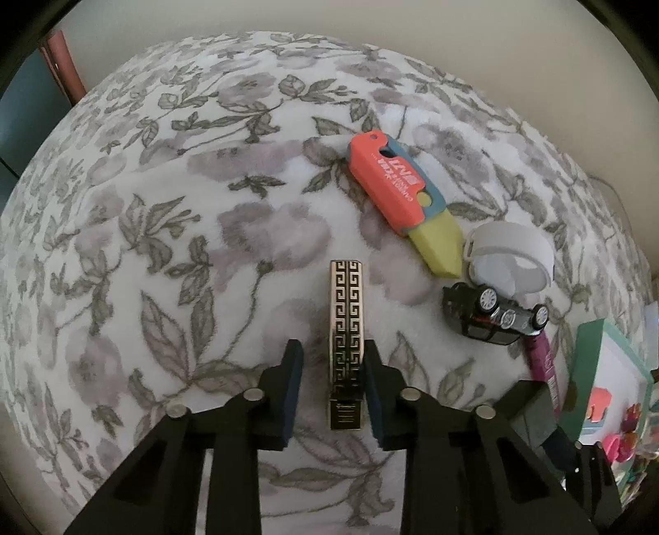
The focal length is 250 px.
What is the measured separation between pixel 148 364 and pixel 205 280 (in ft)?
0.207

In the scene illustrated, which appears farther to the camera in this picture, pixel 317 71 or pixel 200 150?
pixel 317 71

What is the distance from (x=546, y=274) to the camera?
103mm

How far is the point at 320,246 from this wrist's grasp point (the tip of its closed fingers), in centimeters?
5.6

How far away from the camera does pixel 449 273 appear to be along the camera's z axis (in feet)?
0.435

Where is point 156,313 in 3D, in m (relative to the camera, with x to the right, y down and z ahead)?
(-0.102, 0.018, 0.124)

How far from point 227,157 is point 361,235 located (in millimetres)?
103

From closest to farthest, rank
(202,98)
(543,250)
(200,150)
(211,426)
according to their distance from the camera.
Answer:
1. (211,426)
2. (543,250)
3. (200,150)
4. (202,98)

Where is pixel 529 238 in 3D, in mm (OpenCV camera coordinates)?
(107, -24, 102)

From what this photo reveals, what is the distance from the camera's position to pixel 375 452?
0.366ft

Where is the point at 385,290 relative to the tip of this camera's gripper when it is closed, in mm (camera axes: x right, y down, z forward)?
(31, -31, 6)

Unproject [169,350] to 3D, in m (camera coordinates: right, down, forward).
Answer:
(-0.090, 0.038, 0.120)

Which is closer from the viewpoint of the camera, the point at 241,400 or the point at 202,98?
the point at 241,400

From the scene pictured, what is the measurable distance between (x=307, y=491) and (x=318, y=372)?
0.235ft

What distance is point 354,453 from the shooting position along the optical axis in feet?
0.365

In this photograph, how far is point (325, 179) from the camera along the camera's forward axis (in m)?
0.154

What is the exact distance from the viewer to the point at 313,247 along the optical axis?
5.55 inches

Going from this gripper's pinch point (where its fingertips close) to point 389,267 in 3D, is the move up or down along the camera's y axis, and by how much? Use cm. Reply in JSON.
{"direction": "up", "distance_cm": 4.4}

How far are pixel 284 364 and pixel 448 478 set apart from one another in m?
0.072

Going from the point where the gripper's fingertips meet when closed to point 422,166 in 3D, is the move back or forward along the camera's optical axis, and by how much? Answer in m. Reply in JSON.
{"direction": "forward", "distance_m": 0.026}

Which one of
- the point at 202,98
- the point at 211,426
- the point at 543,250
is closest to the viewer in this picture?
the point at 211,426

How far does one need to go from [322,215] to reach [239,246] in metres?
0.052

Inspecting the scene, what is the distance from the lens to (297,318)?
0.130m

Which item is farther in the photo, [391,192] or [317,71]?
[317,71]

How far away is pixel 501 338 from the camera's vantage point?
11.1 cm

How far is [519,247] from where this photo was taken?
0.339ft

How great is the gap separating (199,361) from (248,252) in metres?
0.067
